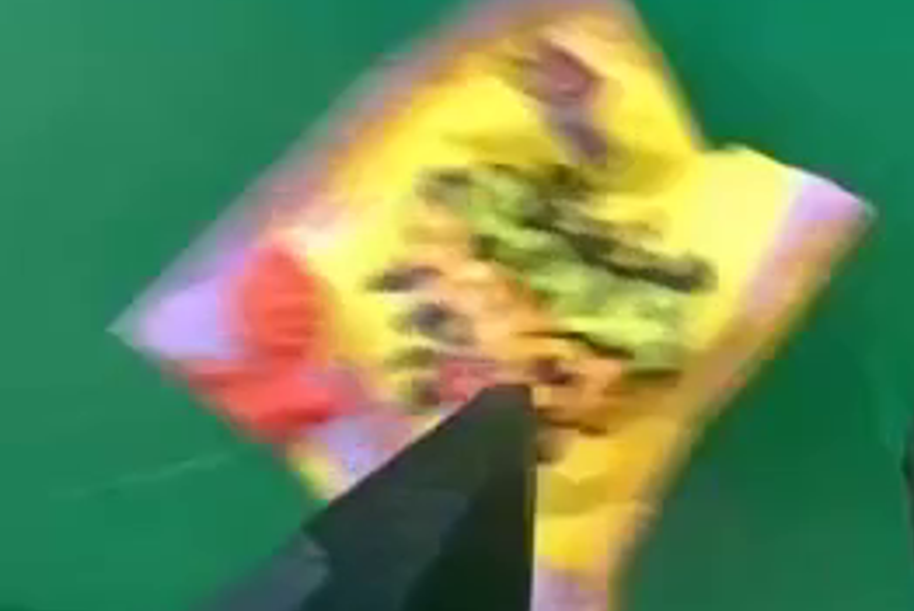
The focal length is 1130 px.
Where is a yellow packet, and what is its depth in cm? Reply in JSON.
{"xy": [504, 232], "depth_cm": 13.2}
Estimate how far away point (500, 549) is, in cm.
8.4
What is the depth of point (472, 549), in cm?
7.6
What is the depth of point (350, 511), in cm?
7.5
